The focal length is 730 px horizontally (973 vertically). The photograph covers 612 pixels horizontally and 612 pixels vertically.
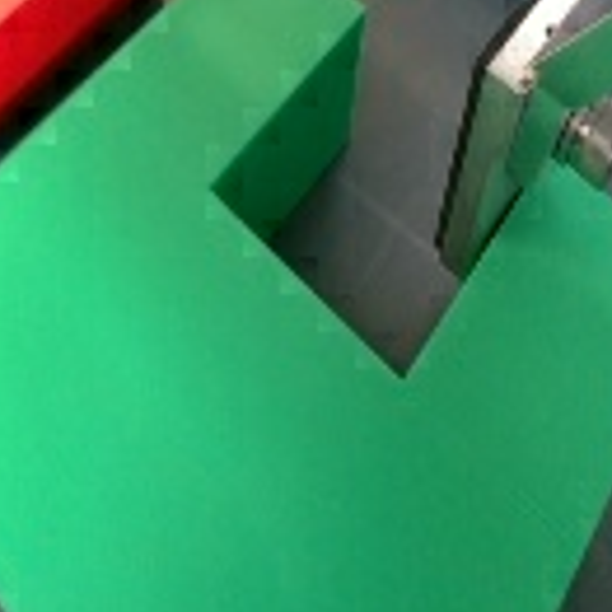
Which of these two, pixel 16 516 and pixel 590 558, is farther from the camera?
pixel 590 558

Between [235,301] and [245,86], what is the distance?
3.4 centimetres

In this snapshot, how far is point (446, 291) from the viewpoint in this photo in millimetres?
152

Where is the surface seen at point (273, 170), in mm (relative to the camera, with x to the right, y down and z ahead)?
(-6, -20, 140)

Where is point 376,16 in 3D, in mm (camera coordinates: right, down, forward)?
(18, -55, 183)

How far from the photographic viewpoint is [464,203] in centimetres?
12.7

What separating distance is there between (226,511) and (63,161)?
0.06m

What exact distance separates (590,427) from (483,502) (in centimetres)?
1.9

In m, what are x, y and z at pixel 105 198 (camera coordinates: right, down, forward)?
(-0.034, -0.014, 0.120)

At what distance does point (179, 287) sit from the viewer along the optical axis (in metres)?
0.12

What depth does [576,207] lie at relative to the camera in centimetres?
13.3

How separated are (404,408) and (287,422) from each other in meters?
0.02

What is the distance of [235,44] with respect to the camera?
0.14 metres

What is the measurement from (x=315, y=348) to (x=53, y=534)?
0.04 metres

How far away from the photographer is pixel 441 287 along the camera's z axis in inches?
6.00

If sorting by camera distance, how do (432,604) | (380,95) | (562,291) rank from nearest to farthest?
(432,604)
(562,291)
(380,95)

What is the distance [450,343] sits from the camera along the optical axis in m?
0.12

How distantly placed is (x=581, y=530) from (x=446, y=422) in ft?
0.07

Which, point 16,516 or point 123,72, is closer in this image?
point 16,516

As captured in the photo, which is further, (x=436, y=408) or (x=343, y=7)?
(x=343, y=7)

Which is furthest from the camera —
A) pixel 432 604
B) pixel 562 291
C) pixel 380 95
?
pixel 380 95

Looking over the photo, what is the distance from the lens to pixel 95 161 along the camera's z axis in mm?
123

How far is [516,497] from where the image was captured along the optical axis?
10.5cm
